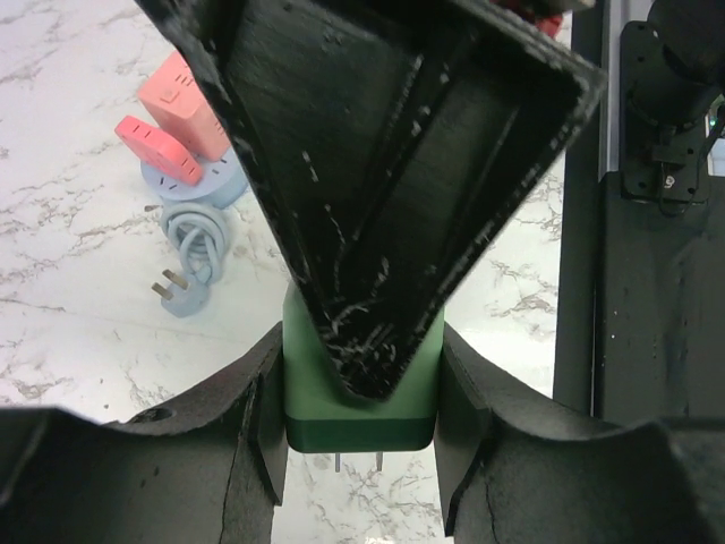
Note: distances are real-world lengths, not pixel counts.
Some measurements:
Calculate the distance from point (401, 255) to point (536, 196). 35.2cm
What is the depth value of point (150, 207)? 43.0cm
Is the distance from the camera to point (184, 159) greater than the distance to point (401, 255)? yes
